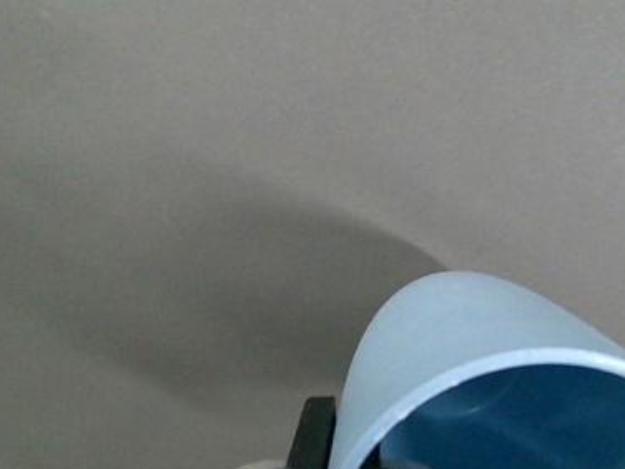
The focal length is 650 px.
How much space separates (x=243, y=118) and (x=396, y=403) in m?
0.134

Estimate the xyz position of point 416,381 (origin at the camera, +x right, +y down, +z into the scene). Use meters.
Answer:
(0.018, 0.025, 0.109)

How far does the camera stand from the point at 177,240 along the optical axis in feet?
0.756

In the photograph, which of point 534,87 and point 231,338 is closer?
point 534,87

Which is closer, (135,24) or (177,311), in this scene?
(135,24)

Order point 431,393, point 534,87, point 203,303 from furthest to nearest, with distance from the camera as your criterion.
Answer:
point 203,303, point 534,87, point 431,393

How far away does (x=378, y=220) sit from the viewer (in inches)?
8.84

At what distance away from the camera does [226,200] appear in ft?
0.740

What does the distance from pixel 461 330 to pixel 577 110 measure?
11.8 cm

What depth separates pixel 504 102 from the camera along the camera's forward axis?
21.1cm

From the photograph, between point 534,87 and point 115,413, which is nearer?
point 534,87

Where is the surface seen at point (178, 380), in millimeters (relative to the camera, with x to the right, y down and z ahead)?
(-48, 53, 245)

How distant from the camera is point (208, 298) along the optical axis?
0.773ft

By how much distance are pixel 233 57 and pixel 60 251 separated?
0.091 m

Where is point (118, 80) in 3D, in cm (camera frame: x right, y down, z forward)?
(-6.3, -5.0, 21.7)

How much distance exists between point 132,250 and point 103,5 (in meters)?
0.081

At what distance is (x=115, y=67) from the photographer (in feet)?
0.708

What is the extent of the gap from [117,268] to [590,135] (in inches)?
6.75

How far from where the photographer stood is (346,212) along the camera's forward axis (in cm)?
22.4

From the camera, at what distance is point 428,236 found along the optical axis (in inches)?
8.86

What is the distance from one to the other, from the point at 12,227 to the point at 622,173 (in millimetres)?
212

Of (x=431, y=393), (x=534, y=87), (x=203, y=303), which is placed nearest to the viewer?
(x=431, y=393)

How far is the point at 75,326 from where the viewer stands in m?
0.241
